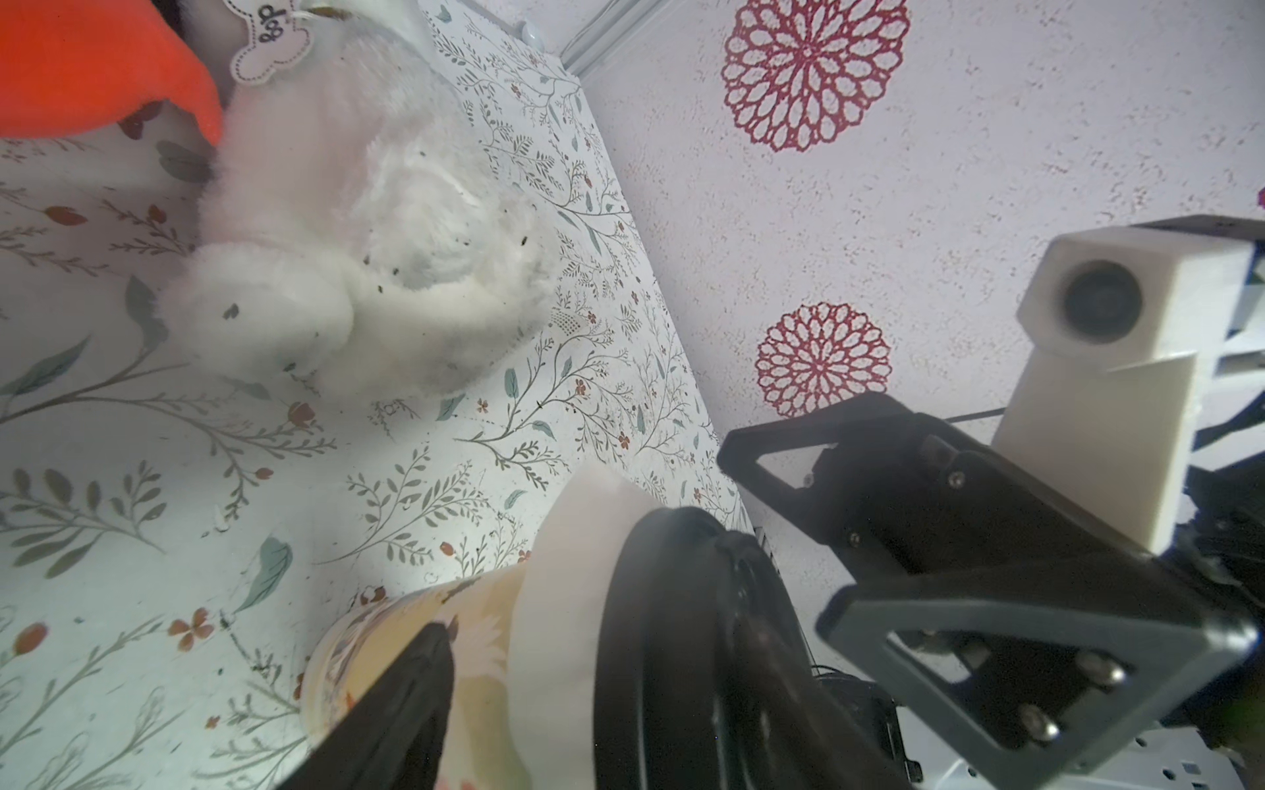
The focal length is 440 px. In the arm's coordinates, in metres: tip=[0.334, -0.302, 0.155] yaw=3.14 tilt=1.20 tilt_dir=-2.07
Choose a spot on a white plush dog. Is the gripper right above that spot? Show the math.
White plush dog: pixel (371, 264)
Going straight down, the gripper lands at: (320, 644)
Gap right in the image ≈ -0.047 m (measured in the arm's xy plane; from this camera angle, the point appears right of the landing spot)
Gap up in the image ≈ 0.100 m
Image right, in the arm's axes = (cos(yaw), sin(yaw)) = (cos(3.14), sin(3.14)) = (-1.000, 0.002)
Image up, in the arm's axes = (-sin(yaw), cos(yaw)) = (-0.002, -1.000)
Move = gap right × image right + gap up × image up = -0.047 × (-1.000, 0.002) + 0.100 × (-0.002, -1.000) = (0.047, -0.100) m
Target = tip + move = (0.334, -0.302) + (0.047, -0.100) = (0.381, -0.402) m
Length of the move = √(0.047² + (-0.100)²) = 0.110 m
Lined up (within 0.02 m)? 0.110 ≥ 0.02, so no
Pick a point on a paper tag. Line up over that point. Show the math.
Paper tag: pixel (279, 45)
Going straight down, the gripper lands at: (320, 644)
Gap right in the image ≈ -0.091 m
Gap up in the image ≈ 0.193 m
Image right, in the arm's axes = (cos(yaw), sin(yaw)) = (cos(3.14), sin(3.14)) = (-1.000, 0.002)
Image up, in the arm's axes = (-sin(yaw), cos(yaw)) = (-0.002, -1.000)
Move = gap right × image right + gap up × image up = -0.091 × (-1.000, 0.002) + 0.193 × (-0.002, -1.000) = (0.091, -0.193) m
Target = tip + move = (0.334, -0.302) + (0.091, -0.193) = (0.425, -0.495) m
Length of the move = √(0.091² + (-0.193)²) = 0.213 m
Lined up before moving (within 0.02 m)? 0.213 ≥ 0.02, so no
